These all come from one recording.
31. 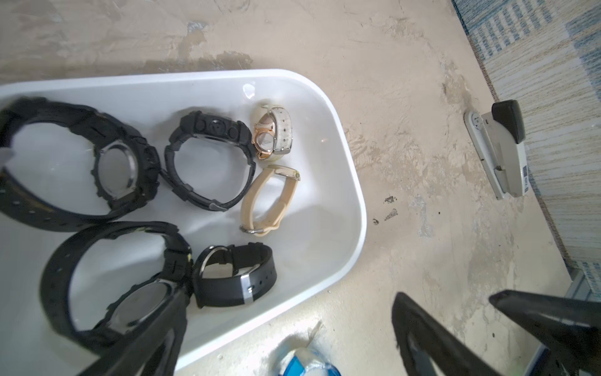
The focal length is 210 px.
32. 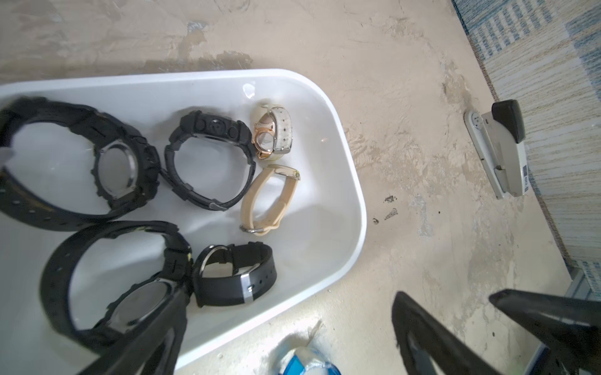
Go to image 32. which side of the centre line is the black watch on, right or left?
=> Left
